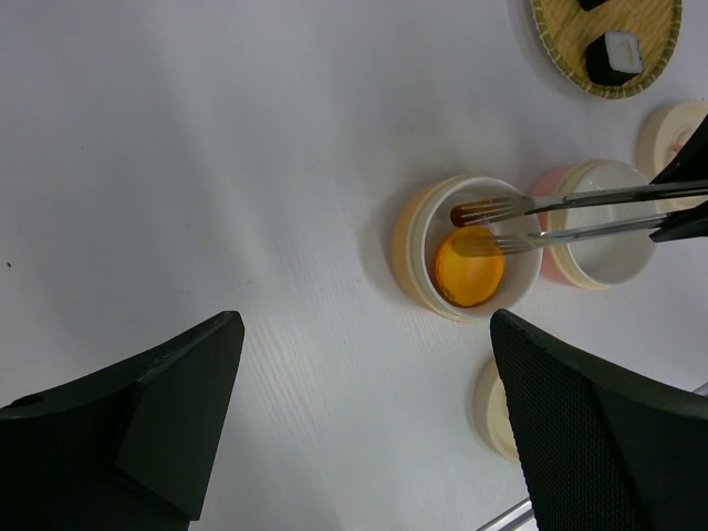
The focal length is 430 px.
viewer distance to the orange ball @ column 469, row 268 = 13.5 inches
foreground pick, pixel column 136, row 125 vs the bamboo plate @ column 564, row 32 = pixel column 136, row 125
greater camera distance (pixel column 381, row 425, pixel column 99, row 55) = pixel column 381, row 425
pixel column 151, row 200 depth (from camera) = 11.9 inches
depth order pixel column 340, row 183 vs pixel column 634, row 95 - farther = pixel column 634, row 95
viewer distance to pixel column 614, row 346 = 17.7 inches
